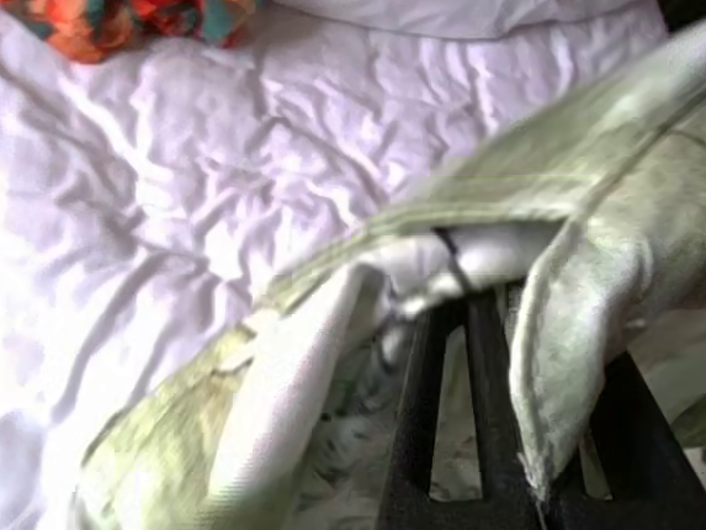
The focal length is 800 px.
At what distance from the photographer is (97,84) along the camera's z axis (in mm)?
799

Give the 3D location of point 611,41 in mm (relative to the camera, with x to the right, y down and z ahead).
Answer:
(354, -305, 1060)

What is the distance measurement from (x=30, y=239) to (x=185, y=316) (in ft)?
0.463

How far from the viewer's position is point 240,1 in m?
0.803

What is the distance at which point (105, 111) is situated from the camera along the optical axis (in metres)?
0.785

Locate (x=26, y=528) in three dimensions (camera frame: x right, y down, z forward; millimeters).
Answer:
(-225, 183, 564)

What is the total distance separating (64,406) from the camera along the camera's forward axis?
2.026 ft

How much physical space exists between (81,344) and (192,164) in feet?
0.704

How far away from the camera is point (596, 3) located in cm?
103.1

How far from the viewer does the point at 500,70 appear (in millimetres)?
968

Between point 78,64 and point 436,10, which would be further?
point 436,10

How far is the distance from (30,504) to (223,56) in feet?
1.614

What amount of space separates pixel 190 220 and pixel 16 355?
7.57 inches

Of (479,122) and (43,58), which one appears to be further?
(479,122)

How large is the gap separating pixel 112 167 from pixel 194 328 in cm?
18.1

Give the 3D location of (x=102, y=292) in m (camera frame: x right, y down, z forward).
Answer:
(-0.204, 0.024, 0.677)

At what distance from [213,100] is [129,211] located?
0.164m

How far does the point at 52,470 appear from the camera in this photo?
23.21 inches

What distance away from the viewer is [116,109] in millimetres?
790

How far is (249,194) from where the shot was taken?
30.50 inches
